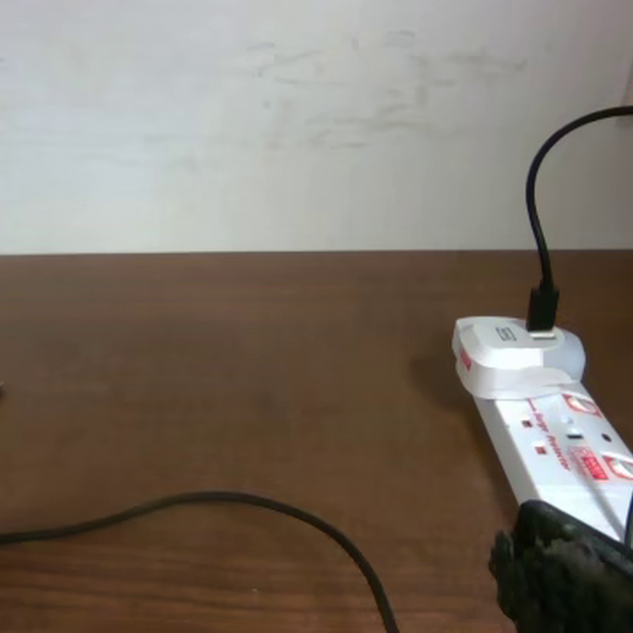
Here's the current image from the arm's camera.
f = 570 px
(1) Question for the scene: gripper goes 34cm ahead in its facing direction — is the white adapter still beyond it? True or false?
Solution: False.
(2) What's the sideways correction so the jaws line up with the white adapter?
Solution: Right by 17.3cm.
